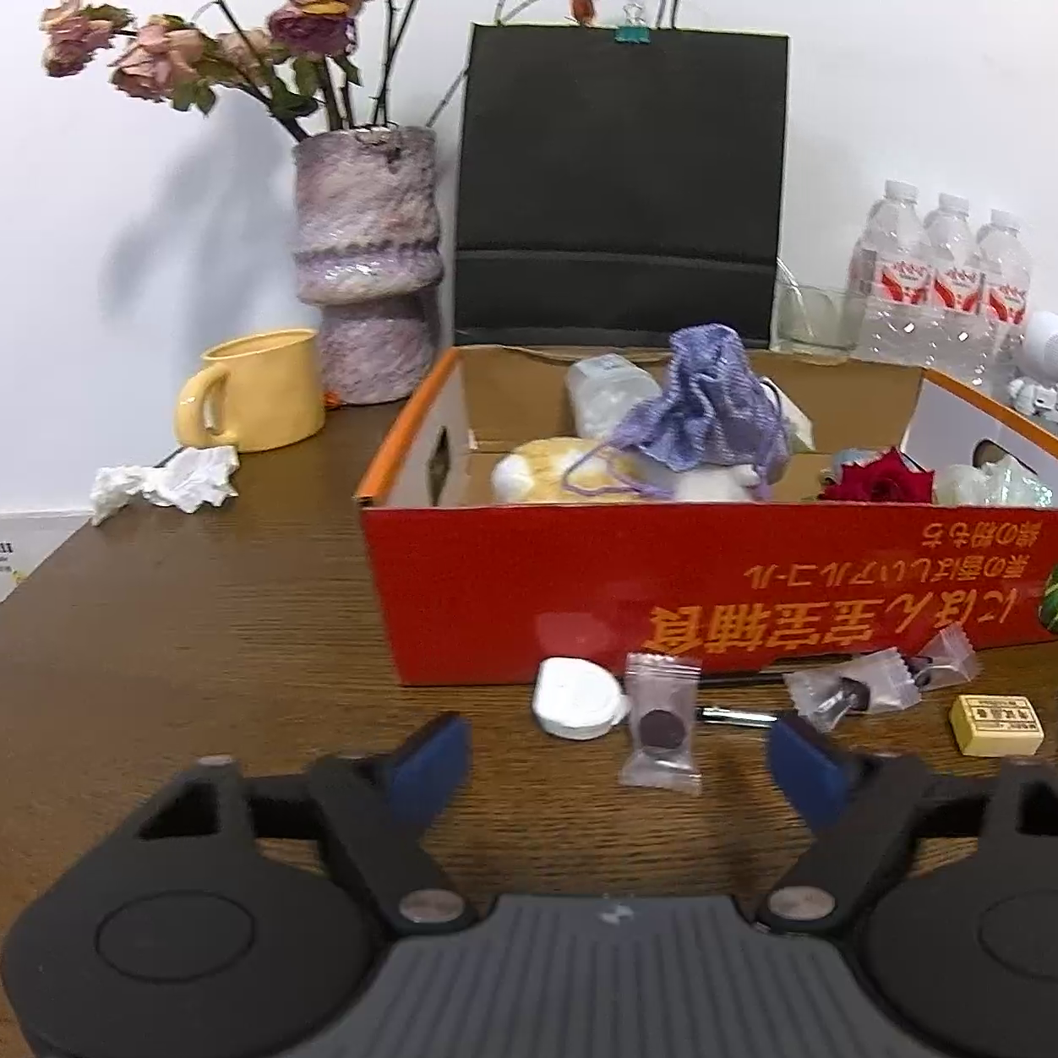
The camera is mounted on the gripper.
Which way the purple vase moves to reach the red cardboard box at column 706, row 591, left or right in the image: right.
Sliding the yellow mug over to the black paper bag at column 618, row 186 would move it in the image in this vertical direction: up.
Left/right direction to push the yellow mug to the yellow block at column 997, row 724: right.
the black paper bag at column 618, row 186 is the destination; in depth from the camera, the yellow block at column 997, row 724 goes farther
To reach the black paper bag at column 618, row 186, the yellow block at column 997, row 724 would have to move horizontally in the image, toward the left.
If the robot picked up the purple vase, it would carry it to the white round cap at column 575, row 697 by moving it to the right in the frame.
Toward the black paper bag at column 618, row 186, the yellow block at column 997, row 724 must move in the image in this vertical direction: up.
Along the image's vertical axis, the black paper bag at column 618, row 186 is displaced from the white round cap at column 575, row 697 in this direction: up.
